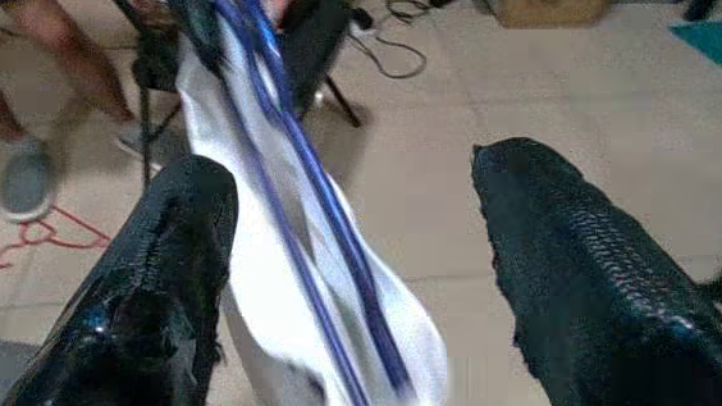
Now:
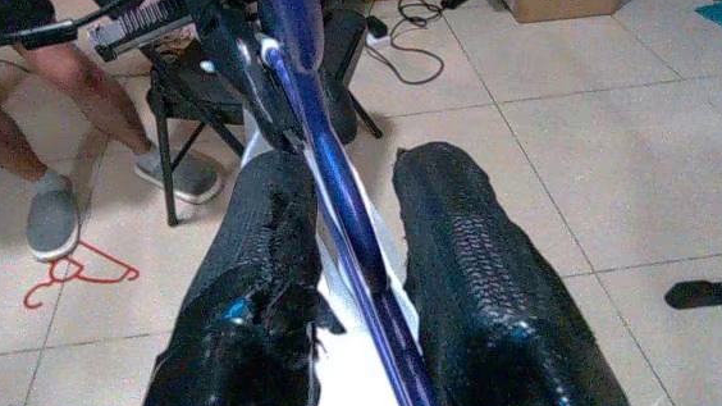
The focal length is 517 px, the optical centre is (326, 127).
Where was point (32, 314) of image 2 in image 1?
[1, 273]
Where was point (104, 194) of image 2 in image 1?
[81, 161]
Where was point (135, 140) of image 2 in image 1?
[116, 110]
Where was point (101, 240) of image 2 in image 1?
[75, 206]
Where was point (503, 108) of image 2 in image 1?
[480, 107]
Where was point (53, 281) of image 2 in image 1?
[24, 242]
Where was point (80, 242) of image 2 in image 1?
[53, 207]
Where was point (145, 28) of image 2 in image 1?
moved
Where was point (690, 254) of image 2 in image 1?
hidden
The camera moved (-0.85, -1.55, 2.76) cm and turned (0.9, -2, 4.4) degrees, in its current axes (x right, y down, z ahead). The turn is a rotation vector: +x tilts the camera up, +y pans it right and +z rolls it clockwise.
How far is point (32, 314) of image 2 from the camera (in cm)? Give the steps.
Match in image 1: (1, 273)
Lens distortion: small
With the camera's turn undone = (1, 273) rotated by (-0.9, 2, -4.4) degrees = (36, 302)
Shift in y = 302 - 314 = -12 px
Pixels from centre = 302 - 127 = 175 px
Depth = (focal length * move down - pixels from centre * move ahead) / shift = (517 * (-1.55) - 175 * 2.76) / (-12) = (-801.35 - 483) / (-12) = -1284.35 / (-12) = 107.0 cm
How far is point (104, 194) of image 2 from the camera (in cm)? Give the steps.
Match in image 1: (81, 161)
Lens distortion: small
With the camera's turn undone = (81, 161) rotated by (-0.9, 2, -4.4) degrees = (106, 186)
Shift in y = 186 - 194 = -8 px, too small to triangulate
Depth ≈ 128.0 cm
